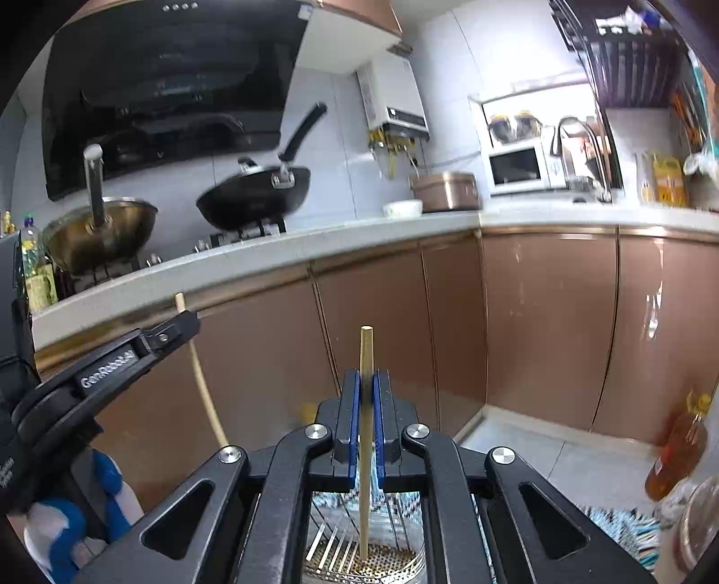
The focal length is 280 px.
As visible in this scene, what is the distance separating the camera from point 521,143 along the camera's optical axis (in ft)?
3.207

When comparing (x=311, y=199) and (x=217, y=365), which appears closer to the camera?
(x=217, y=365)

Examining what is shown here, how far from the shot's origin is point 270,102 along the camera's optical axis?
717 millimetres

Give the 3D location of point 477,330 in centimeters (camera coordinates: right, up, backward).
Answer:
(36.4, -8.0, -85.1)

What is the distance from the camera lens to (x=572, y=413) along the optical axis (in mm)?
688

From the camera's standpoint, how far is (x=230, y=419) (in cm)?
37.4

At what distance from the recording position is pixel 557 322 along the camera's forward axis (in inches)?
26.99

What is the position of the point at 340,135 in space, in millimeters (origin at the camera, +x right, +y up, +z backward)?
(-117, 782, -1101)

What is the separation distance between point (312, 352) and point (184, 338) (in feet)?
1.058

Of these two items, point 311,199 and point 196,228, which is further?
point 311,199

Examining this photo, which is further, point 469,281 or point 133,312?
point 469,281

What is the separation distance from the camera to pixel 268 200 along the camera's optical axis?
578mm

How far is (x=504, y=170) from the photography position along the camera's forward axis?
3.628 feet

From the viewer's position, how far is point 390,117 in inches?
42.39

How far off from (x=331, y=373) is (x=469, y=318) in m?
0.500

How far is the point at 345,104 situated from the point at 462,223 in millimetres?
902

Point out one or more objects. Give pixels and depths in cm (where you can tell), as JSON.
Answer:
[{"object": "black wok", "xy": [254, 198], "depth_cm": 55.9}, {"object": "oil bottle", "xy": [676, 449]}, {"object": "microwave", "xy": [515, 169], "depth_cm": 106.1}, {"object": "round metal utensil holder", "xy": [367, 566]}, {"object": "brass pot", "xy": [101, 236]}]

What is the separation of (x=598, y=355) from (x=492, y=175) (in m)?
0.987
